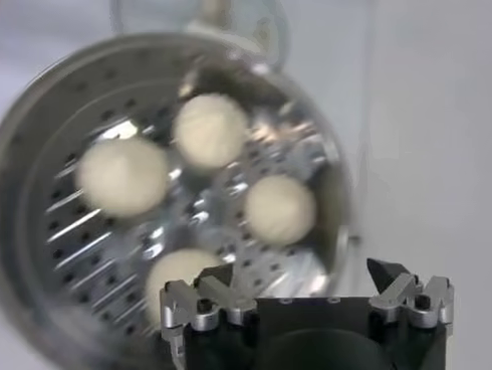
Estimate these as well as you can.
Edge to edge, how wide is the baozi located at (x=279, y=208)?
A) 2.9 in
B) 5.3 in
A
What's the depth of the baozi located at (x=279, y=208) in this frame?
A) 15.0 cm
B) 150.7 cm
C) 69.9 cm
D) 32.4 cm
D
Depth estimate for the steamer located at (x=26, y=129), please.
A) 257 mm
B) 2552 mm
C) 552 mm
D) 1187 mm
A
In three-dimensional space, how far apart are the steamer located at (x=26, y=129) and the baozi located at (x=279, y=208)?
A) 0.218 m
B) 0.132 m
A
